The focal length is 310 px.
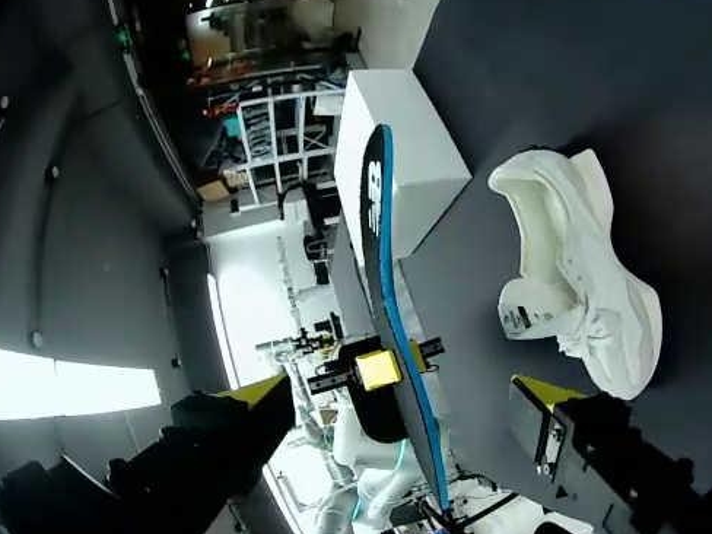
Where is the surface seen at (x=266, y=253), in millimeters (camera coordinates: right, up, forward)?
(-1495, 228, 4942)

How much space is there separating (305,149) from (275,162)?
0.50 meters

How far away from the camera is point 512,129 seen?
0.35 m

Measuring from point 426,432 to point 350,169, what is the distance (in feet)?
2.03

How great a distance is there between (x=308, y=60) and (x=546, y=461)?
3.88 meters

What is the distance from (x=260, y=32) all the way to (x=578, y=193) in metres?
5.63

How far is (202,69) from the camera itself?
101.60 inches

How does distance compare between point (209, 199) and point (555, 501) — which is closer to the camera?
point (555, 501)

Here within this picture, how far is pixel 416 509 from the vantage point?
1.72 m

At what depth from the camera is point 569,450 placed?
54 millimetres

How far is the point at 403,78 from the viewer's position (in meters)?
0.54

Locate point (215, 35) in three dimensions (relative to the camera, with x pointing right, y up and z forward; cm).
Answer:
(-255.3, 381.4, 365.9)

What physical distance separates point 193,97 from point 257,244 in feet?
8.86

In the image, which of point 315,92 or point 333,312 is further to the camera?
point 333,312

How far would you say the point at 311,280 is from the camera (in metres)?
4.53

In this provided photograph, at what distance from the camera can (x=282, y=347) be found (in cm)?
161.0

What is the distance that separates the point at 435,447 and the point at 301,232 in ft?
15.50

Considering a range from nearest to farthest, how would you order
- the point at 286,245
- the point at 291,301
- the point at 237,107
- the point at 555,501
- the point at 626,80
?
the point at 626,80 → the point at 555,501 → the point at 237,107 → the point at 291,301 → the point at 286,245

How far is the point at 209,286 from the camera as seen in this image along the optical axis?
4.64 meters

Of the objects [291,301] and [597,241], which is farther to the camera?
[291,301]

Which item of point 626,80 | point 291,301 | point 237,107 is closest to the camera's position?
point 626,80

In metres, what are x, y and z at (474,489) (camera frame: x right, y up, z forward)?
(0.846, -1.738, 1.780)

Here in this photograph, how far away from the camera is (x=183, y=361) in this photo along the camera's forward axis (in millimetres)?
4263
